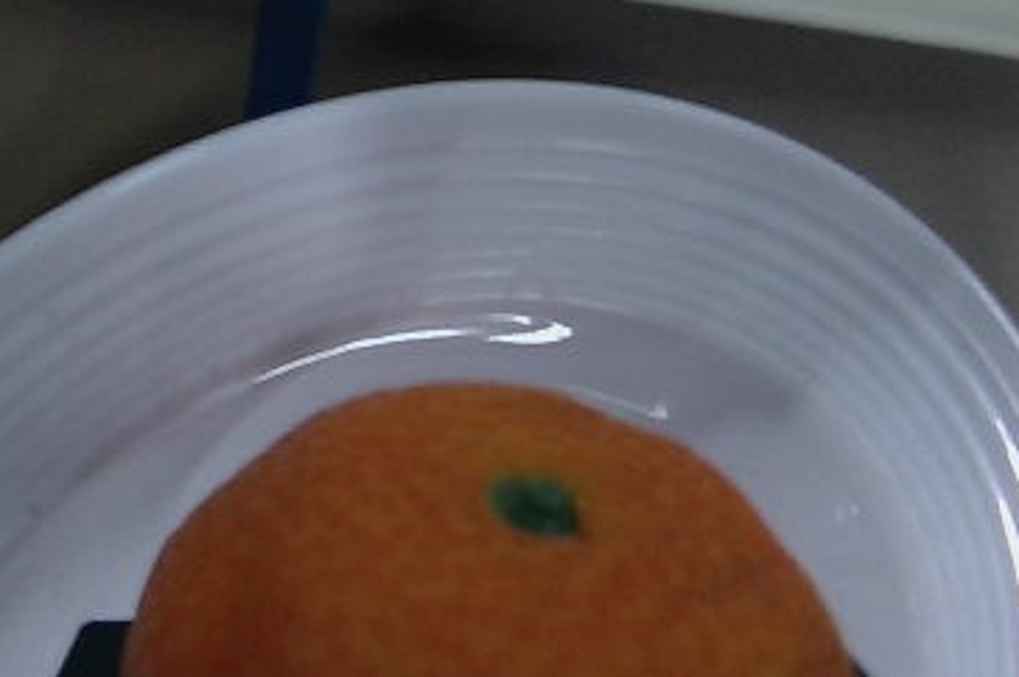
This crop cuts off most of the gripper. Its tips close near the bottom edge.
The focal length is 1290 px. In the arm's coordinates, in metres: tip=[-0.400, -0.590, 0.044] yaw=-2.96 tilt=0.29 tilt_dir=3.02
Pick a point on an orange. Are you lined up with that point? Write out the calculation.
Orange: pixel (480, 630)
Spot straight below the gripper: (351, 537)
Gap right in the image ≈ -0.009 m (measured parallel to the ground, though from here the point appears right of the landing spot)
Gap up in the image ≈ 0.025 m (measured parallel to the ground, though from here the point appears below the landing spot)
Image right, in the arm's axes = (cos(yaw), sin(yaw)) = (cos(-2.96), sin(-2.96)) = (-0.984, -0.181)
Image up, in the arm's axes = (-sin(yaw), cos(yaw)) = (0.181, -0.984)
Move = gap right · image right + gap up · image up = -0.009 · (-0.984, -0.181) + 0.025 · (0.181, -0.984) = (0.013, -0.023) m
New position = tip + move = (-0.400, -0.590) + (0.013, -0.023) = (-0.387, -0.613) m
Distance to move = √(0.013² + (-0.023)²) = 0.026 m
Lined up (within 0.02 m)? 0.026 ≥ 0.02, so no
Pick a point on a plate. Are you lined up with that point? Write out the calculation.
Plate: pixel (634, 253)
Spot straight below the gripper: (351, 537)
Gap right in the image ≈ 0.032 m
Gap up in the image ≈ 0.048 m
Image right, in the arm's axes = (cos(yaw), sin(yaw)) = (cos(-2.96), sin(-2.96)) = (-0.984, -0.181)
Image up, in the arm's axes = (-sin(yaw), cos(yaw)) = (0.181, -0.984)
Move = gap right · image right + gap up · image up = 0.032 · (-0.984, -0.181) + 0.048 · (0.181, -0.984) = (-0.023, -0.053) m
New position = tip + move = (-0.400, -0.590) + (-0.023, -0.053) = (-0.423, -0.643) m
Distance to move = √((-0.023)² + (-0.053)²) = 0.058 m
Lined up (within 0.02 m)? 0.058 ≥ 0.02, so no
